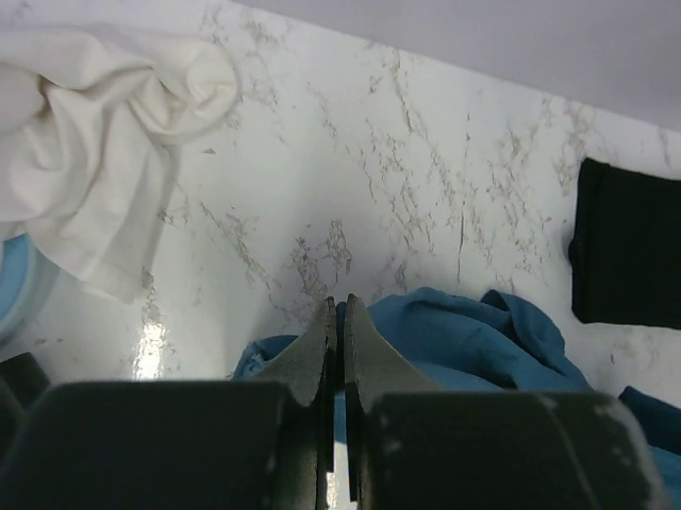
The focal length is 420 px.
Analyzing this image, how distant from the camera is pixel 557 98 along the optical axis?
0.558m

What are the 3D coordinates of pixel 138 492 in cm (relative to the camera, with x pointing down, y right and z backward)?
(1.7, -1.5, -2.9)

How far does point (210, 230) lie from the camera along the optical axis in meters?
0.420

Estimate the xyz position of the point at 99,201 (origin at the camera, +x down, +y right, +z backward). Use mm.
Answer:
(-44, -199, -332)

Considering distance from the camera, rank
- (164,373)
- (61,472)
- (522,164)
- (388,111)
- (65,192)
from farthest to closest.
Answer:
(522,164), (388,111), (164,373), (65,192), (61,472)

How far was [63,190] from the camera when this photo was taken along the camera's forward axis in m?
0.303

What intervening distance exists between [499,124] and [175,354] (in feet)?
1.523

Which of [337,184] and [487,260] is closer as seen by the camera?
[337,184]

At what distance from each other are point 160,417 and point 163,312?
0.406 m

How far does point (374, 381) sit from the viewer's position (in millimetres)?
77

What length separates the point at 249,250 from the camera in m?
0.429

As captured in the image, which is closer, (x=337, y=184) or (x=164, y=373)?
(x=164, y=373)

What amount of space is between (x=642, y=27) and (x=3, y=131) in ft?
1.886

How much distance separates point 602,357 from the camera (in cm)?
54.0

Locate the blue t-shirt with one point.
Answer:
(458, 329)

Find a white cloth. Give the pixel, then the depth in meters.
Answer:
[96, 159], 0.326 meters

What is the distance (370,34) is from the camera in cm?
47.8

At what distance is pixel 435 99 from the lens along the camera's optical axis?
50.6 cm

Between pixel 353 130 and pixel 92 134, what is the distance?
261mm
